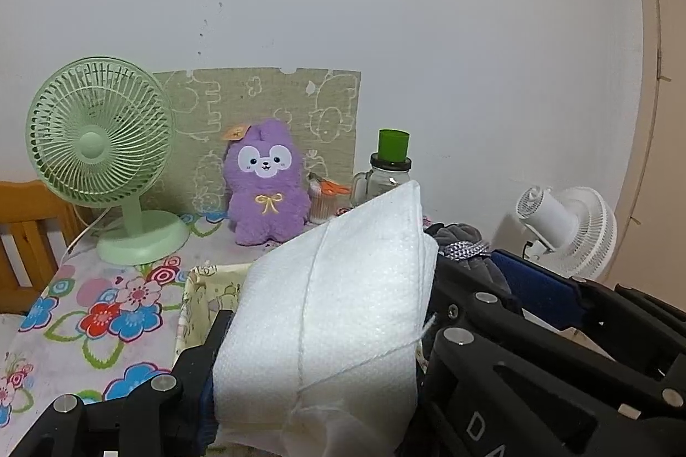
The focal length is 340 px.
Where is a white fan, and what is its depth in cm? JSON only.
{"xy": [571, 223], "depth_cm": 60.1}
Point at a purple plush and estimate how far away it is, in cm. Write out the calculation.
Pixel: (269, 206)
Endpoints: (230, 189), (301, 175)
Span in pixels = sqrt((301 - 230)^2 + (189 - 175)^2) = 72 px
Physical span: about 12.2 cm
Depth = focal length * physical span / span in pixels = 340 * 12.2 / 72 = 57.6 cm
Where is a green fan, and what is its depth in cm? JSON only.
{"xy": [100, 119], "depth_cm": 35.5}
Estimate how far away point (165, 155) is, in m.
0.434
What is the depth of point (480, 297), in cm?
8.2
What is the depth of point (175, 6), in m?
0.479
